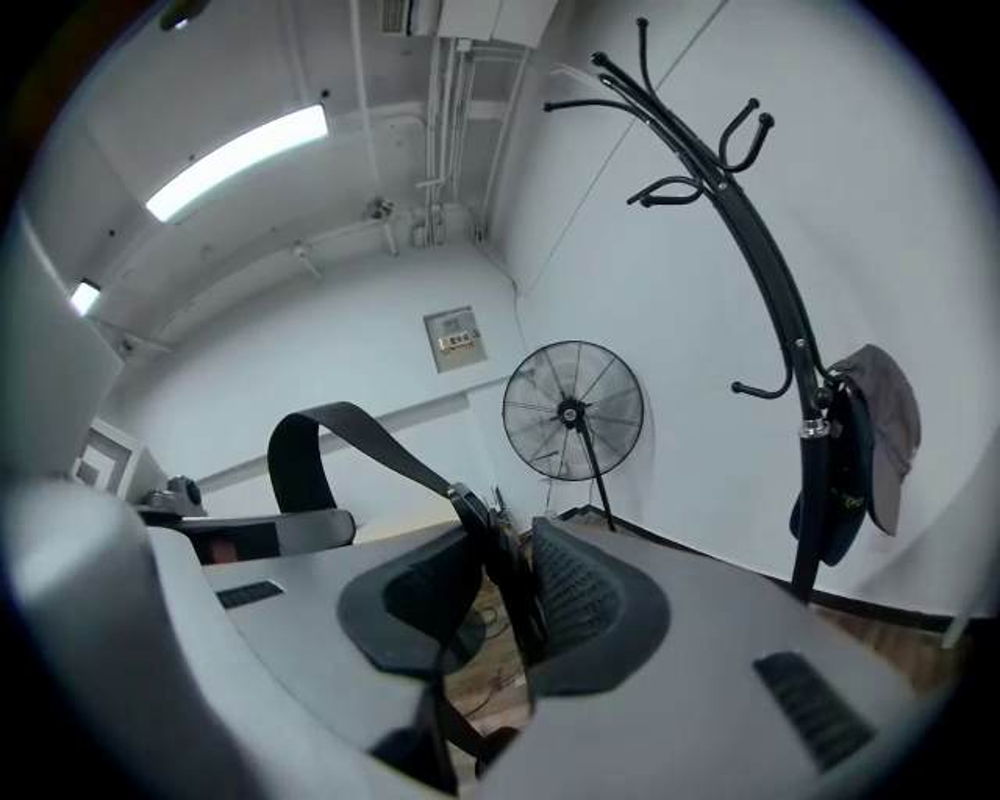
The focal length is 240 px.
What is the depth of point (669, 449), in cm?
118.5
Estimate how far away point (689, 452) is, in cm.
105.6
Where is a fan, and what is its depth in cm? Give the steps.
Location: (571, 399)
Endpoints: (518, 367), (628, 454)
Size in the image = √((628 − 518)² + (454 − 367)²) = 140 px
True size ≈ 85.8 cm
Distance from the camera = focal length × true size / size in the image = 240 × 85.8 / 140 = 147.1 cm
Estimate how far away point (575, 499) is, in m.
2.399
